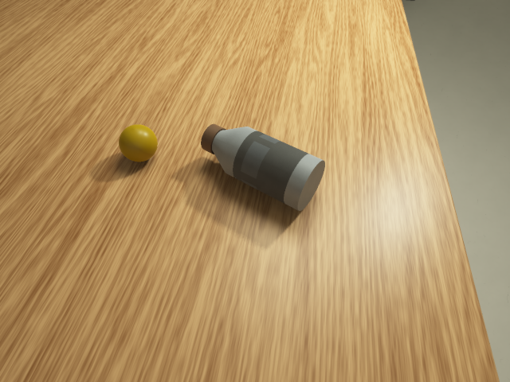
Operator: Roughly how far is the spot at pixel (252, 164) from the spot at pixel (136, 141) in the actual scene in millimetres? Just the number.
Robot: 124
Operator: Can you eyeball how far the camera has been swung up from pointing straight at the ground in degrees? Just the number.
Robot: 42
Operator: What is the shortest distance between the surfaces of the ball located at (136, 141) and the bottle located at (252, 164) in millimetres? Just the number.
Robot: 49
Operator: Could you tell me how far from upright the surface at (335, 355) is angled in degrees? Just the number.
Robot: 90
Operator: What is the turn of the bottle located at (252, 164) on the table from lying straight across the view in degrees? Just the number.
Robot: 34
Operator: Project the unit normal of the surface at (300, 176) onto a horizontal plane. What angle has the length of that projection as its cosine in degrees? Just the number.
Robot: 55
